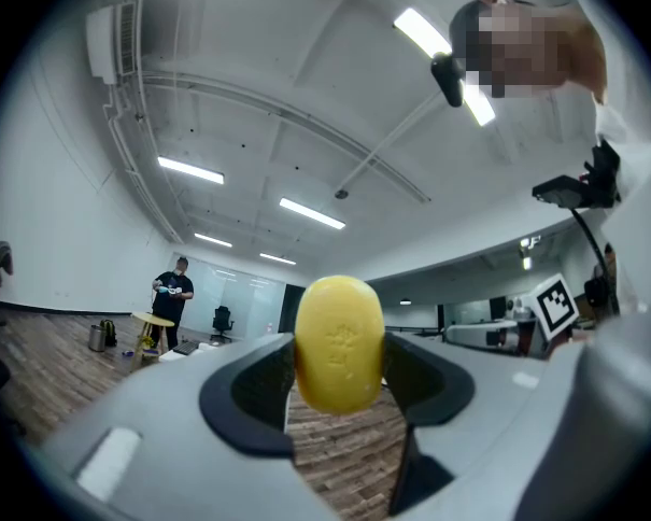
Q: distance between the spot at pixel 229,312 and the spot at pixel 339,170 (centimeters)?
Roughly 517.1 centimeters.
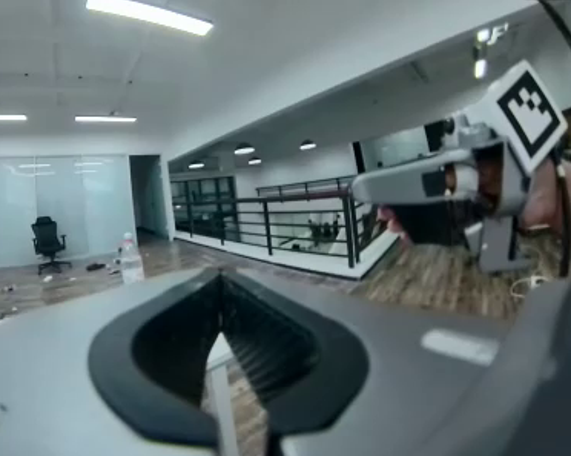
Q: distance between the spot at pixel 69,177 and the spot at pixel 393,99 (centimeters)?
Roughly 883.6 centimeters.
